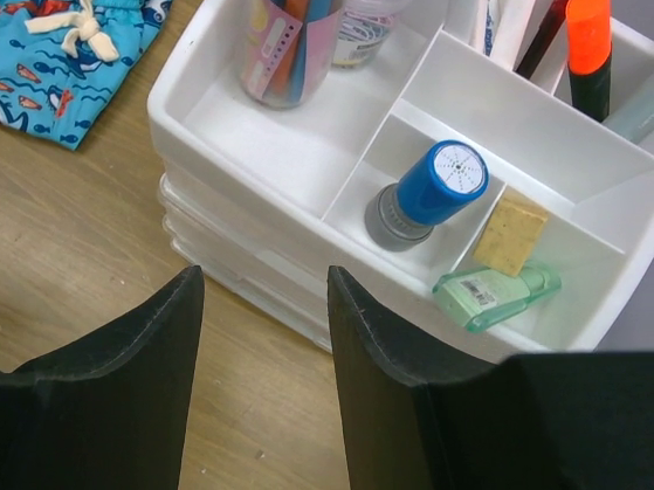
the tan eraser cube len - 3.5 cm
the pale green bottle range from camera - 19.2 cm
the tan eraser cube grasp width - 2.3 cm
